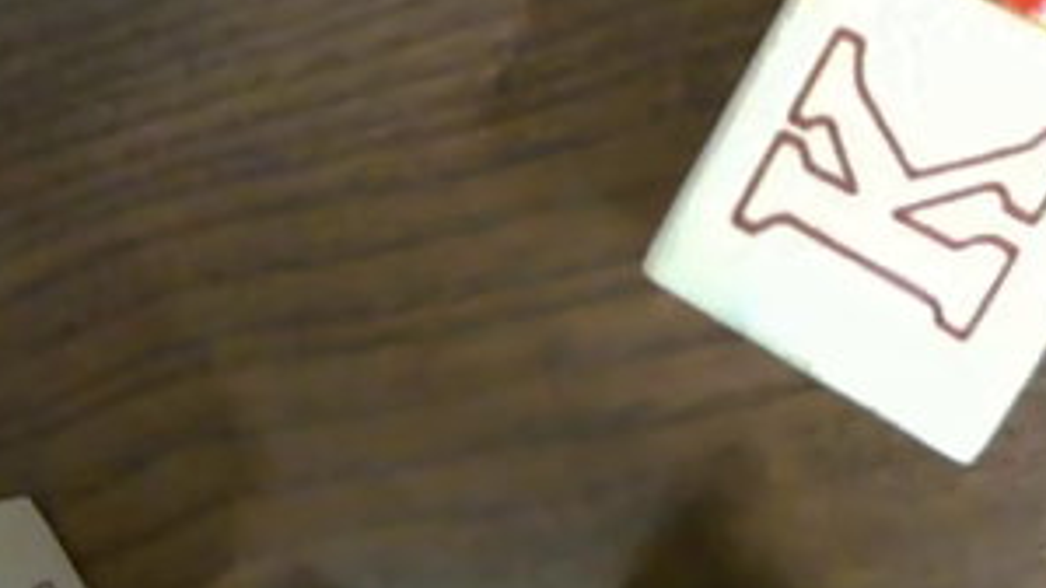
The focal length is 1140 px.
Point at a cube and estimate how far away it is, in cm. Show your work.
Pixel: (932, 155)
Edges: (806, 368), (1013, 15)
Apparent span = √((1013 − 806)² + (368 − 15)²) = 409 px
Actual span ≈ 3.0 cm
Depth = focal length × actual span ÷ apparent span = 1140 × 3.0 ÷ 409 = 8.4 cm
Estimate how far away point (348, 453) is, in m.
0.128
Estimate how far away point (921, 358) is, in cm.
8.5
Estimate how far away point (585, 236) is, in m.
0.122
